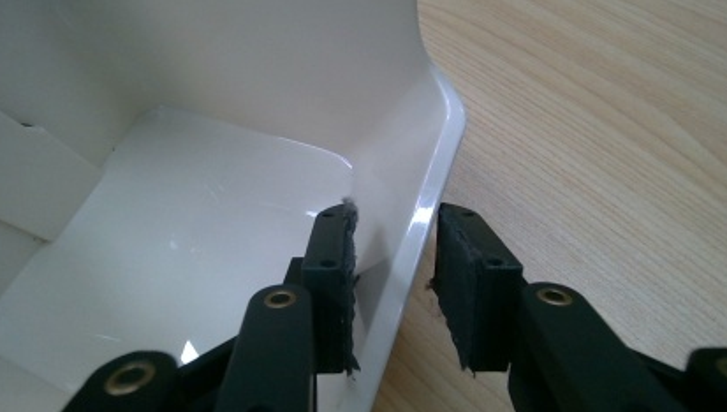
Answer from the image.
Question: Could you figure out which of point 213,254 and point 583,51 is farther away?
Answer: Between point 213,254 and point 583,51, the greater distance from the camera belongs to point 583,51.

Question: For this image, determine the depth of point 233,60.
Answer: From the lens, point 233,60 is about 15.4 cm away.

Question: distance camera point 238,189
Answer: Along the camera's viewing axis, point 238,189 is 17.2 cm out.

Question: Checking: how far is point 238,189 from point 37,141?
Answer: The real-world distance between point 238,189 and point 37,141 is approximately 8.1 cm.

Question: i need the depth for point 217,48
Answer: Seen from the camera, point 217,48 lies at a depth of 15.1 cm.

